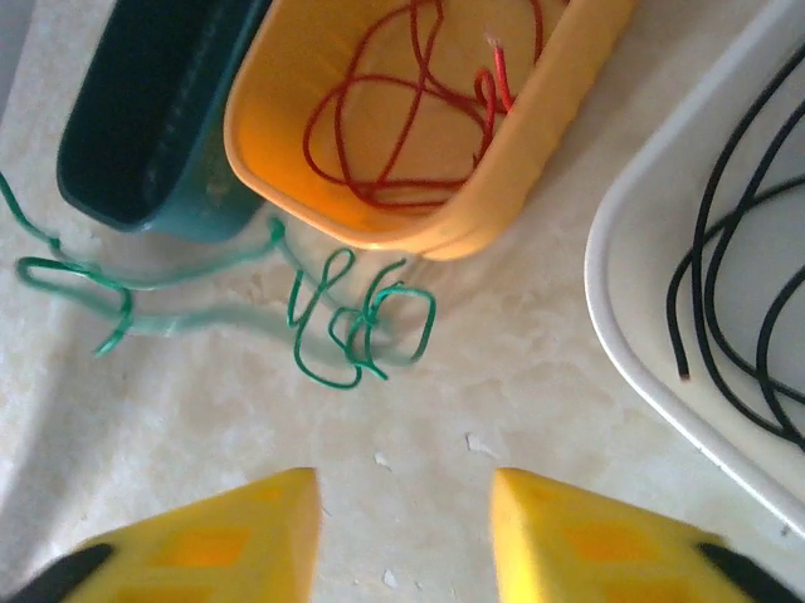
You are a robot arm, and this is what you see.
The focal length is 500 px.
Q: Side of the teal tray at pixel column 138, row 140 with respect to the end effector: left or right?
A: Left
Q: What's the move from fingertips to the orange tray at pixel column 415, row 226, per gripper axis?
A: Right by 0.005 m / up by 0.019 m / forward by 0.112 m
Q: quick one: wrist camera frame, up or down for the fingers to point at the teal tray at pixel column 138, row 140
A: Up
Q: In the approach direction, what's the distance between the fingertips and the teal tray at pixel column 138, row 140?
A: Approx. 0.325 m
